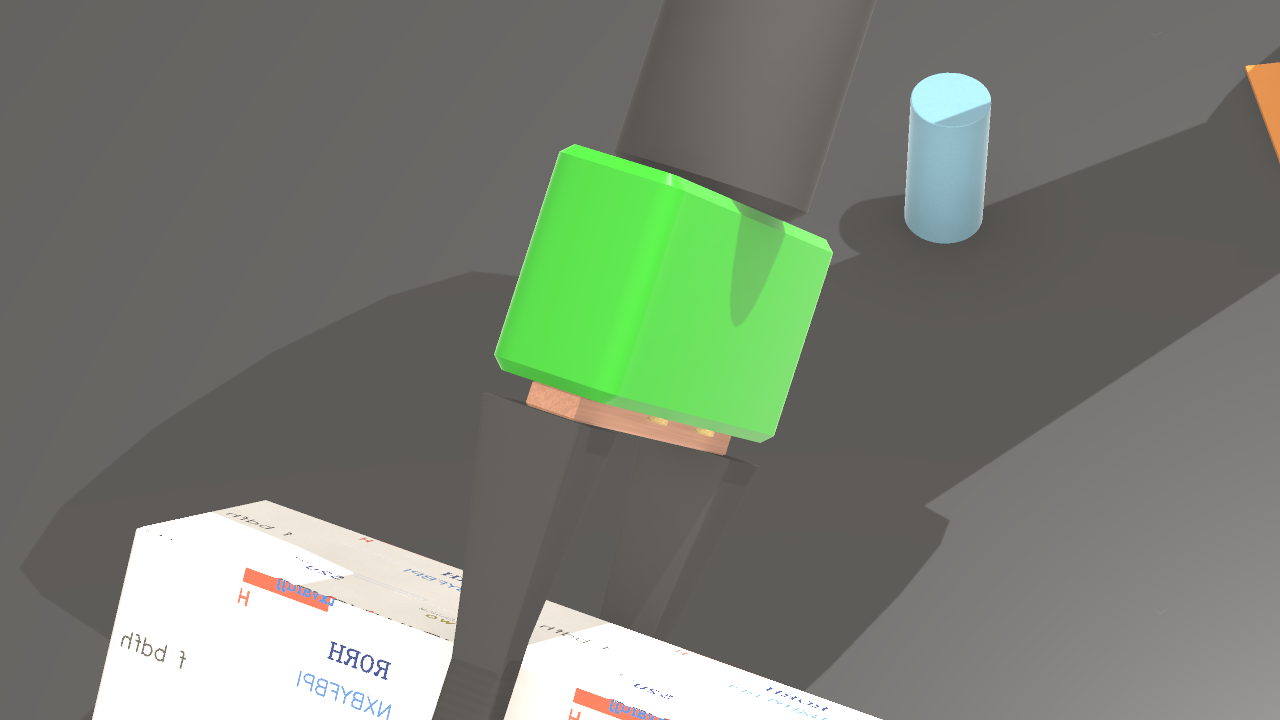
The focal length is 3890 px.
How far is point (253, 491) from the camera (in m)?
1.21
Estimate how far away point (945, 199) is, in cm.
126.6
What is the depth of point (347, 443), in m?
1.22
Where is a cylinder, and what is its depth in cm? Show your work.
Position in the image: (947, 157)
Edges: (943, 242), (952, 73)
Size in the image = sqrt((952 - 943)**2 + (242 - 73)**2) = 169 px
Physical size ~ 5.8 cm
Depth = focal length * physical size / size in the image = 3890 * 5.8 / 169 = 133.5 cm
